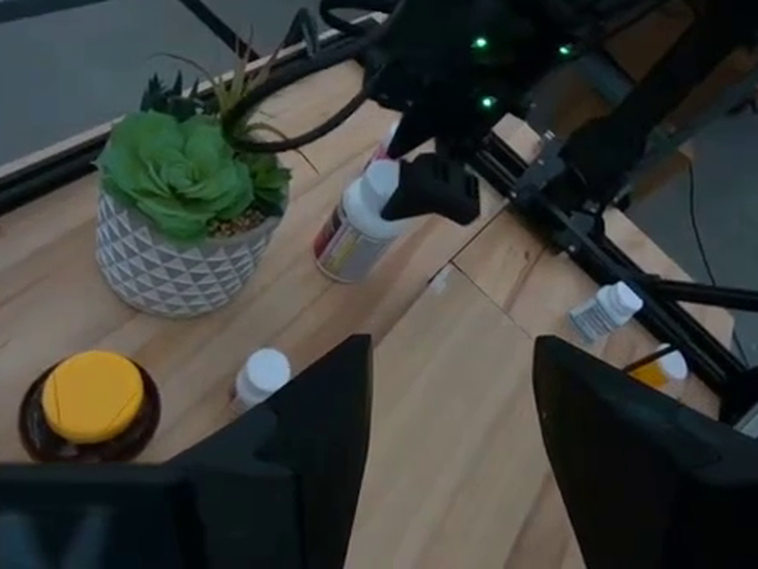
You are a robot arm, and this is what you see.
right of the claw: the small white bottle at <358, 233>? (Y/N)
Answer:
N
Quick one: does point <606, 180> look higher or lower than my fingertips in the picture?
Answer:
higher
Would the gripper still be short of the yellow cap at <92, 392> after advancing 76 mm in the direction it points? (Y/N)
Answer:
Y
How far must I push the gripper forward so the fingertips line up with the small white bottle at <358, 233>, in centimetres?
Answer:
38.9
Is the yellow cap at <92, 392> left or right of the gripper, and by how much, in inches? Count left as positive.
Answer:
7.1
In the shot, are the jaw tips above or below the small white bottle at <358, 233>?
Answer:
below
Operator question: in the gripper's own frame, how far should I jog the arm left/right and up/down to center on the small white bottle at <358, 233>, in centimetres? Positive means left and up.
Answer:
(6.1, -8.5)
